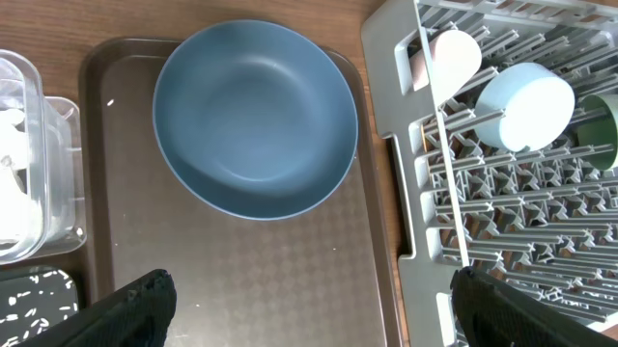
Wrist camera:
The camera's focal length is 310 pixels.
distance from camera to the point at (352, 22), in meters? Around 0.425 m.
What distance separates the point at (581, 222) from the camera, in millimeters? It's 480 mm away.
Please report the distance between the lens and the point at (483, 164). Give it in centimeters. Estimated at 42.9 cm.
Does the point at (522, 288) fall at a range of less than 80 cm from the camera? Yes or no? yes
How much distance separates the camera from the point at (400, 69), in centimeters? Roughly 36.5 cm from the viewpoint.
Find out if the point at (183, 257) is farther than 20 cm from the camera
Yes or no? yes
